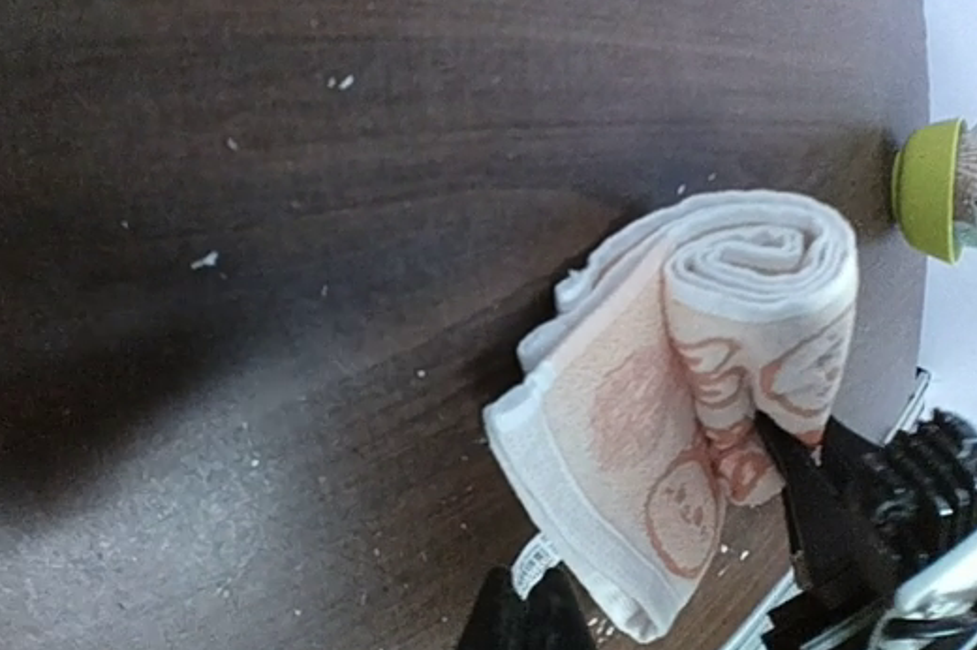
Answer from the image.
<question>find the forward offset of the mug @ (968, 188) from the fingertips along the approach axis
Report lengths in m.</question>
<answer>0.289 m</answer>
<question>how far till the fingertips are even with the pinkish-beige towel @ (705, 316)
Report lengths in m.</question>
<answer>0.100 m</answer>
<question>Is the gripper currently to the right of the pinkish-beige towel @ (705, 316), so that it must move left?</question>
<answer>No</answer>
